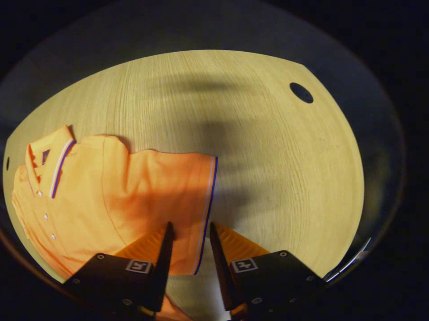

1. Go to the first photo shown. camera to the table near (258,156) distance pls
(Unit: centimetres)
15.9 cm
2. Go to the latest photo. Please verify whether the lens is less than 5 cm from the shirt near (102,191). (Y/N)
N
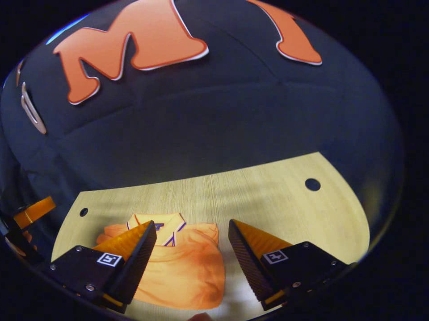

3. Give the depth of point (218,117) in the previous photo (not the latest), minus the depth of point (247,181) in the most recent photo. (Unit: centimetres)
-25.1 cm
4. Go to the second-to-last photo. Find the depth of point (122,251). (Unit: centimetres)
6.8 cm
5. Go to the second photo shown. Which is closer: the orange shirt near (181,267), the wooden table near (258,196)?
the orange shirt
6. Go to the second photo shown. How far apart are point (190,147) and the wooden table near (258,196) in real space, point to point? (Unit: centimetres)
23.6 cm
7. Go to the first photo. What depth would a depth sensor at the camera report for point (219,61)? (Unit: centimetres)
18.8 cm
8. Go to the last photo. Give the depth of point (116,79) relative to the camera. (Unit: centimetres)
20.1 cm
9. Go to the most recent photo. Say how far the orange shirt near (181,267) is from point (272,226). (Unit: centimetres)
22.4 cm
